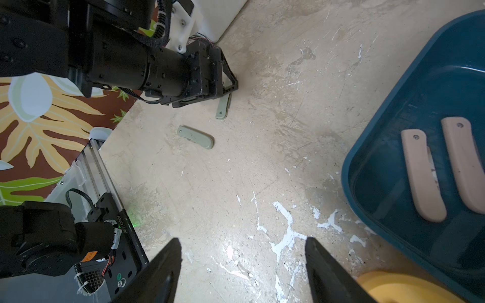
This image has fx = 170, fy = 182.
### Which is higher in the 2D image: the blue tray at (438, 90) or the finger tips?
The blue tray at (438, 90).

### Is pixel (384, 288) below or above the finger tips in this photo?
Below.

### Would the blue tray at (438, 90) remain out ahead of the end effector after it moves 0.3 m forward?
No.

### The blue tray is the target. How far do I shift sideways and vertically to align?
Right 0.250 m / up 0.056 m.

